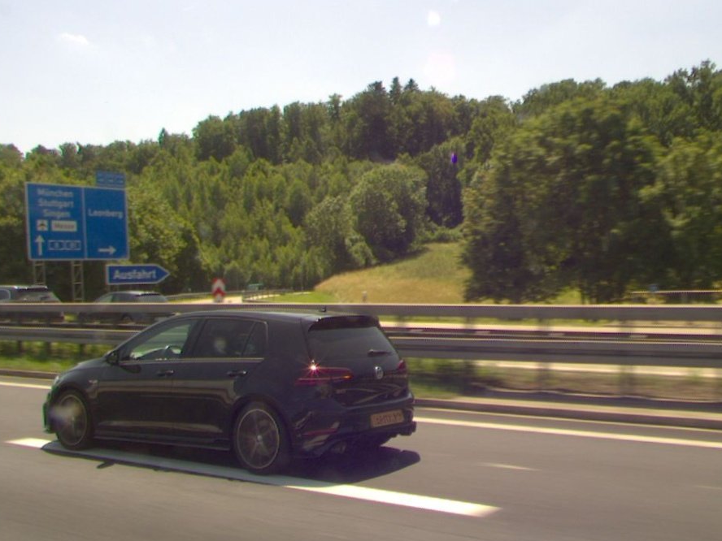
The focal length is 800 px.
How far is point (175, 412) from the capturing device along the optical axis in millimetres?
7772

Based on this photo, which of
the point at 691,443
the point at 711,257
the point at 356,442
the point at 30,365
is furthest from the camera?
the point at 711,257

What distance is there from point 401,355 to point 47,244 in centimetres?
4393

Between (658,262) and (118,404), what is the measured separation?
26968mm

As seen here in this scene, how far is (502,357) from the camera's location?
11.8 m

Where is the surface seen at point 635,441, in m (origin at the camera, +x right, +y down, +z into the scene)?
(2.97, 1.78, 8.29)

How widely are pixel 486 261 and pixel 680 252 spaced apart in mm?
10680

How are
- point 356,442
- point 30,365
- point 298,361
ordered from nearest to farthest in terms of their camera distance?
point 356,442, point 298,361, point 30,365

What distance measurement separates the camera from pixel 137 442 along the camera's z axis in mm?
8149

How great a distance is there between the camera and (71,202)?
4802cm

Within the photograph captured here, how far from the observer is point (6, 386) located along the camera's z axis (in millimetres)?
15753

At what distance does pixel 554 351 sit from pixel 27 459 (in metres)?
6.77

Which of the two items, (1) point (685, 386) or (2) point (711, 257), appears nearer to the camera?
(1) point (685, 386)

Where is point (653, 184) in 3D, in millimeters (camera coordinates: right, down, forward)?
(12249, -3468, 32201)

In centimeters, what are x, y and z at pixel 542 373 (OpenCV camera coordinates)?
(275, 149, 1174)

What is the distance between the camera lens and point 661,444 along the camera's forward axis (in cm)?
817

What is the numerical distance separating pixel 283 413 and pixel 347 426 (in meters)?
0.57

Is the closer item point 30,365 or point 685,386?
point 685,386

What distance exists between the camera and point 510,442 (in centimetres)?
849

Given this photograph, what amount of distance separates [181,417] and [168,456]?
0.54 meters

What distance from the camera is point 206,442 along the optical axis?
756 cm

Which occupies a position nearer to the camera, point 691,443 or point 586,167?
point 691,443

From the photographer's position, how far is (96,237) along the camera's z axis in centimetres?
4901
